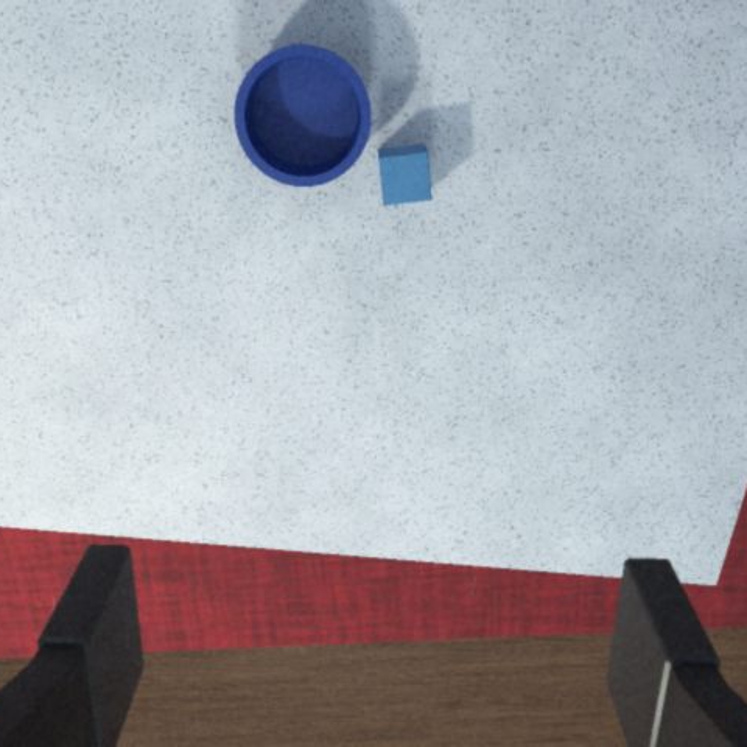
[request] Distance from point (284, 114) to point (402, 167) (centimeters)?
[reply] 6.1 centimeters
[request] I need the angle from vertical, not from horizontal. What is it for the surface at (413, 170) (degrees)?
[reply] 90 degrees
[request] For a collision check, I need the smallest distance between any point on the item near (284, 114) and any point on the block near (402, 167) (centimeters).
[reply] 0.8 centimeters
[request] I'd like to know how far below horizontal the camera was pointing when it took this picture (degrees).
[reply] 67 degrees
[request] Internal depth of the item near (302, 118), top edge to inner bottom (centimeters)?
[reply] 1.8 centimeters
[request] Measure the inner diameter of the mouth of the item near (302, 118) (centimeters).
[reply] 5.2 centimeters
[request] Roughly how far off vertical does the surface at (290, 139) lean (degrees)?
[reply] 90 degrees
